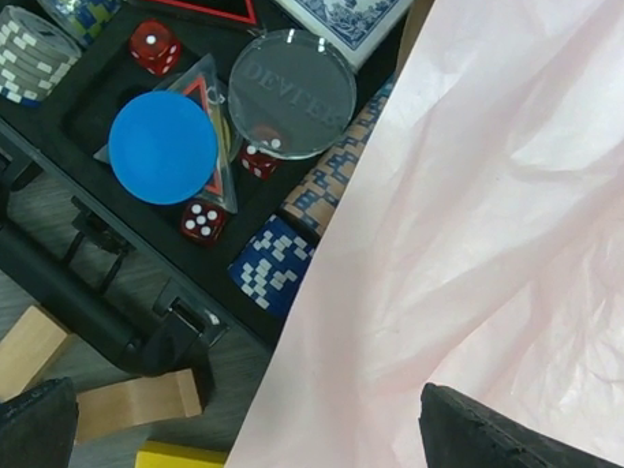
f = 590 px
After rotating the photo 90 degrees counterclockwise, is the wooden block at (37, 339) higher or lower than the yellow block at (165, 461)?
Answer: Lower.
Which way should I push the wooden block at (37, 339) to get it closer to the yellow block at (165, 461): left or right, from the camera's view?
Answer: Right.
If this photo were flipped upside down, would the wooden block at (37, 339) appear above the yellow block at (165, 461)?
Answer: No.
